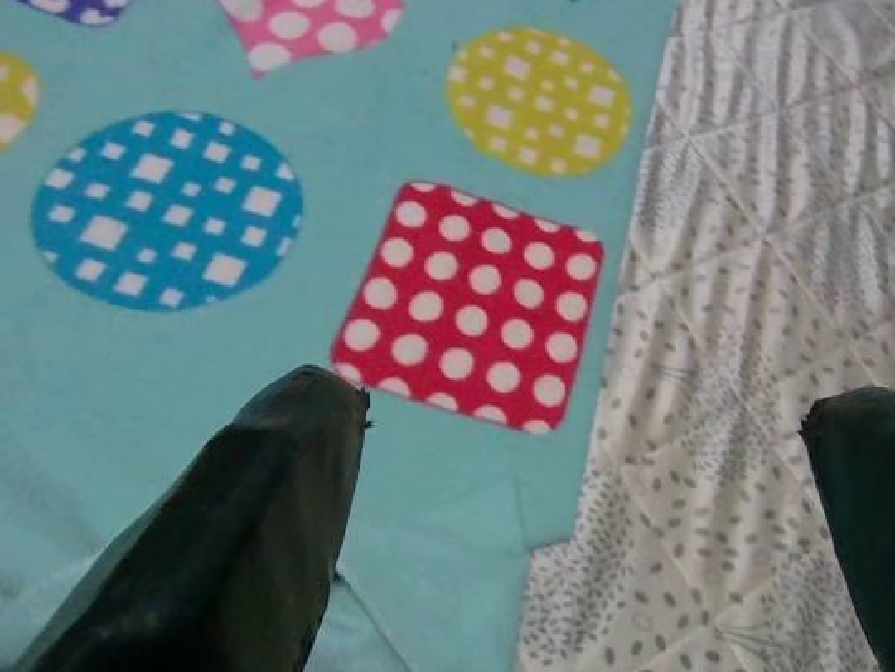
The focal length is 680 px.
the red dotted square seen at <466, 322> measured width ... 13.3 cm
the red dotted square seen at <466, 322> range from camera ... 39.5 cm
